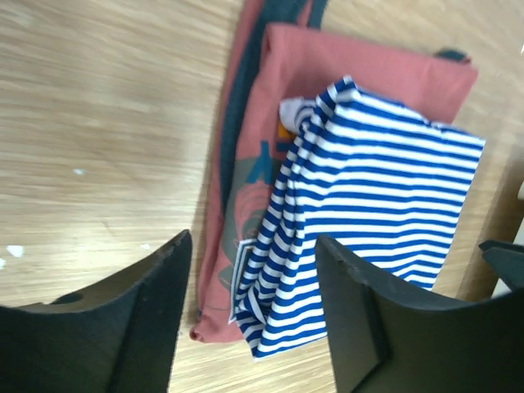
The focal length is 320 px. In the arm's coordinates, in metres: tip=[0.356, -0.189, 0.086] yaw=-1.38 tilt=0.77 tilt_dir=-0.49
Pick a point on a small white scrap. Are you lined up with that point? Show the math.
Small white scrap: at (15, 250)
Where the gripper would land, going straight down: (197, 196)
Offset right in the picture ≈ -0.099 m
Offset up in the picture ≈ -0.013 m
Picture right, in the arm's axes = (cos(yaw), sin(yaw)) = (cos(-1.38), sin(-1.38)) = (0.190, -0.982)
Picture up, in the arm's axes = (-sin(yaw), cos(yaw)) = (0.982, 0.190)
Move = offset right × picture right + offset up × picture up = -0.099 × (0.190, -0.982) + (-0.013) × (0.982, 0.190) = (-0.032, 0.095) m
Target = tip + move = (0.356, -0.189) + (-0.032, 0.095) = (0.324, -0.094) m
Length of the move = √((-0.032)² + 0.095²) = 0.100 m
Lined up (within 0.02 m)? 0.100 ≥ 0.02, so no
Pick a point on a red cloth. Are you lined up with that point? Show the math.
Red cloth: at (303, 59)
Where the gripper would land, going straight down: (197, 196)
Offset right in the picture ≈ 0.058 m
Offset up in the picture ≈ 0.084 m
Picture right, in the arm's axes = (cos(yaw), sin(yaw)) = (cos(-1.38), sin(-1.38)) = (0.190, -0.982)
Picture up, in the arm's axes = (-sin(yaw), cos(yaw)) = (0.982, 0.190)
Move = offset right × picture right + offset up × picture up = 0.058 × (0.190, -0.982) + 0.084 × (0.982, 0.190) = (0.094, -0.041) m
Target = tip + move = (0.356, -0.189) + (0.094, -0.041) = (0.450, -0.230) m
Length of the move = √(0.094² + (-0.041)²) = 0.103 m
Lined up (within 0.02 m)? 0.103 ≥ 0.02, so no
